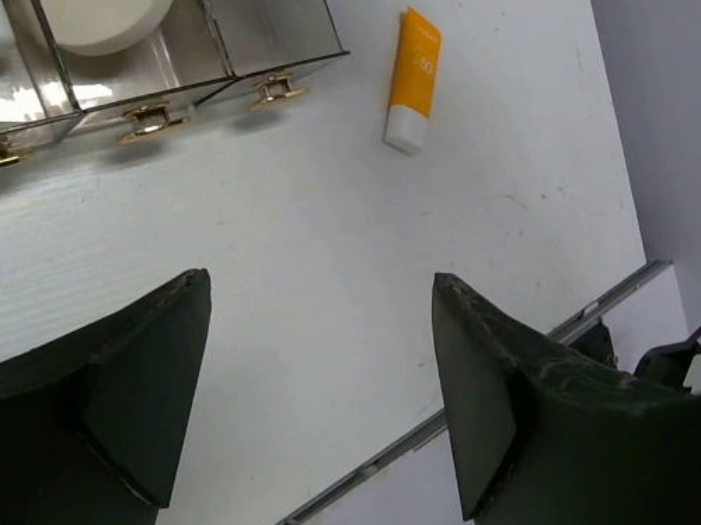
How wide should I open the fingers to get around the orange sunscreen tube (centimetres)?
about 3.4cm
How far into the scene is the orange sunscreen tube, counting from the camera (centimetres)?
about 44.4cm
